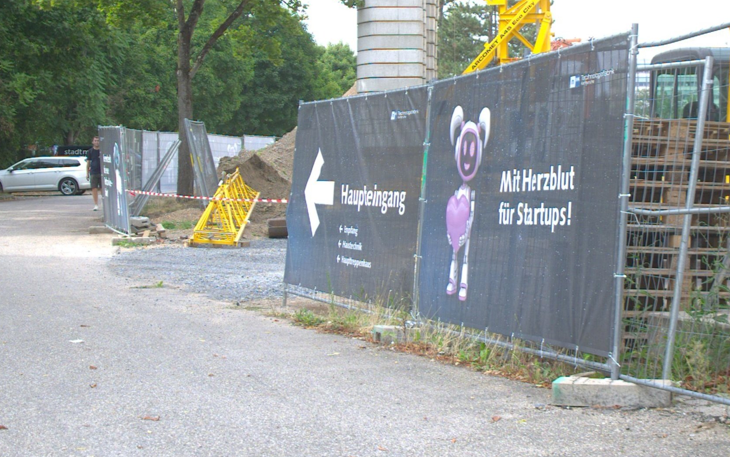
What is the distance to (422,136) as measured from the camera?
11691 millimetres

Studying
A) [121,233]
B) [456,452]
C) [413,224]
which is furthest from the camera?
[121,233]

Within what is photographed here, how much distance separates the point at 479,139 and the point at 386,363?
171cm

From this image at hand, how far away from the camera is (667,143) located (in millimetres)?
10528

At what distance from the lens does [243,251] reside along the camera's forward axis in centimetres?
2302

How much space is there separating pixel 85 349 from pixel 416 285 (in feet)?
8.69

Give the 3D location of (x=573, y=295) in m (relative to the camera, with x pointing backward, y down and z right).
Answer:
(-8.74, 0.39, 1.22)

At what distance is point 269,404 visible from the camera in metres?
8.86

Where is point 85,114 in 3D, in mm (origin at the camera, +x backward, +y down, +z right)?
(-63636, -4798, -11860)

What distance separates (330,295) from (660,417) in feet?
20.2

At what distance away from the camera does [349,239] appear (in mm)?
13293

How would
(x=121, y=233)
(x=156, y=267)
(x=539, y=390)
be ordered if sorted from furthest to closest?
(x=121, y=233) → (x=156, y=267) → (x=539, y=390)

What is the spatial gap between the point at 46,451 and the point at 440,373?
3.33 meters

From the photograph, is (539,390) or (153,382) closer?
(539,390)

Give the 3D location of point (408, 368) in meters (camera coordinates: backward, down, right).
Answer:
(-10.36, 0.96, 0.30)

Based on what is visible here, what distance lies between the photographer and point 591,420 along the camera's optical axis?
26.0ft

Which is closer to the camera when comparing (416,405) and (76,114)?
(416,405)

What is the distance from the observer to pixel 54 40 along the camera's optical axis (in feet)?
144

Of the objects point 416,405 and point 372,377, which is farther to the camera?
point 372,377

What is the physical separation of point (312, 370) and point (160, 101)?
6950cm

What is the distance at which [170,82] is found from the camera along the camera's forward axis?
78.5 m

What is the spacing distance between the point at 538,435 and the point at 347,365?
2989 mm

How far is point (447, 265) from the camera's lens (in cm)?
1098
